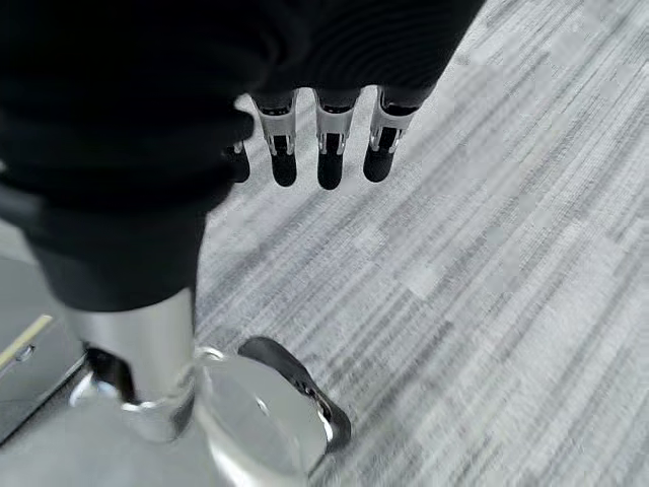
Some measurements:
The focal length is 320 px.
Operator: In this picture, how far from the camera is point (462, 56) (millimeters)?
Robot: about 641 millimeters
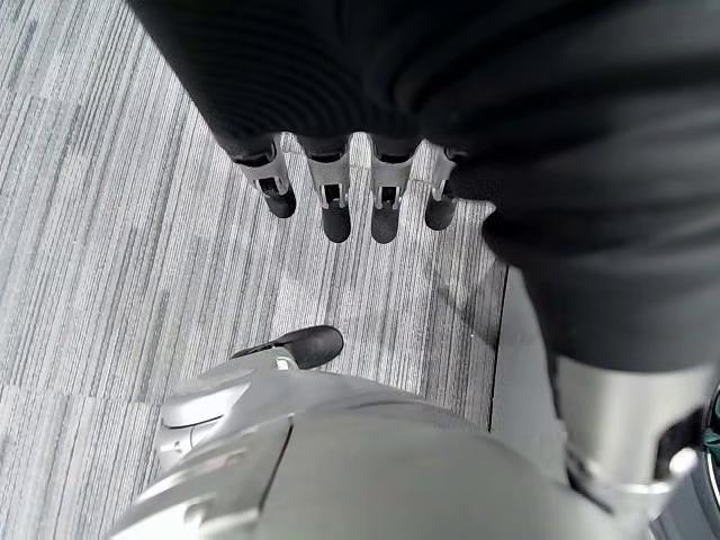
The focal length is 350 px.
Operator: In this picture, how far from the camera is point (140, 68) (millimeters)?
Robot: about 533 millimeters
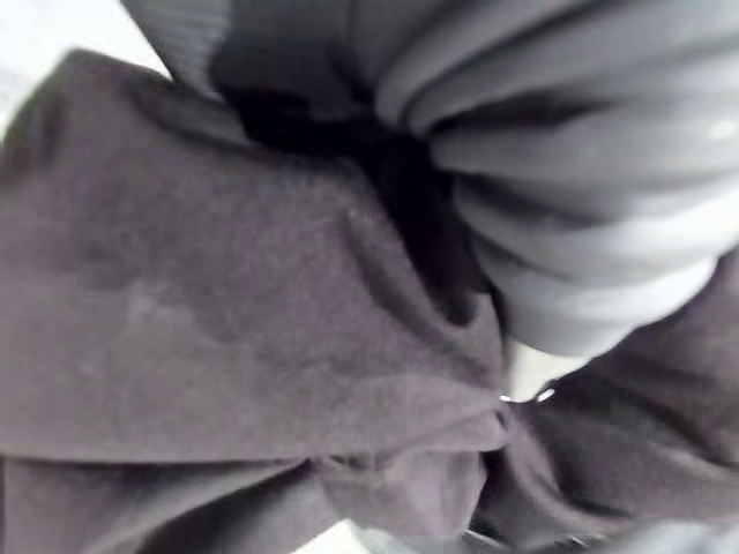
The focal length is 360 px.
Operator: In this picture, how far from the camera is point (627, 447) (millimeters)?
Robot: about 85 millimeters
